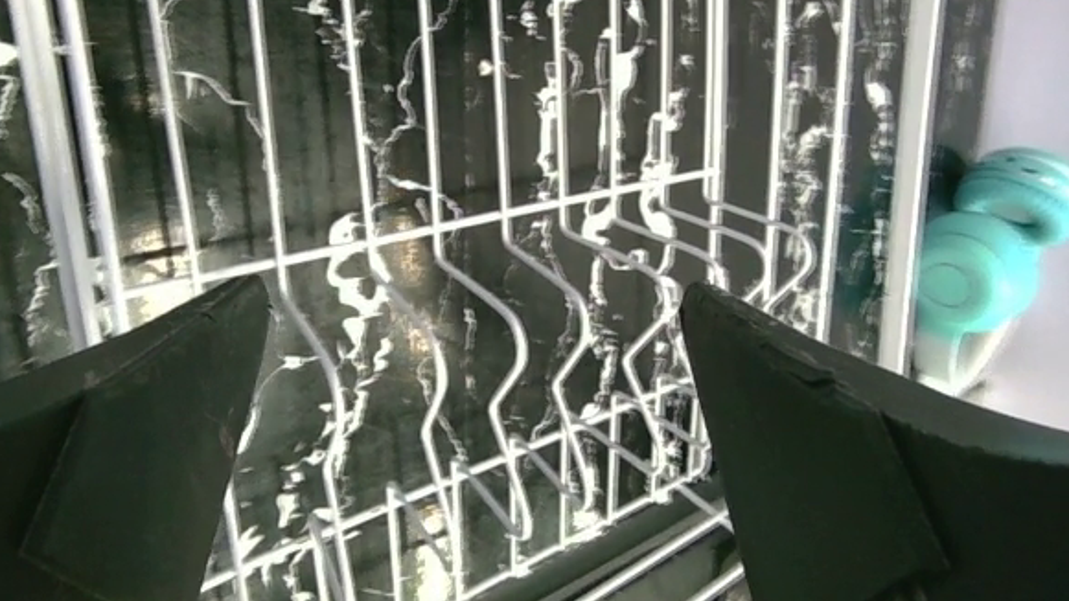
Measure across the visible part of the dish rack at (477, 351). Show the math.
Actual span ~ 32.5 cm
Edges: (41, 196), (922, 196)
Span in the image = 922 - 41 = 881 px
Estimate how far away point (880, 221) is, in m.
0.518
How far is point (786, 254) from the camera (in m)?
0.456
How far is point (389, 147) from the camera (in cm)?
28.0
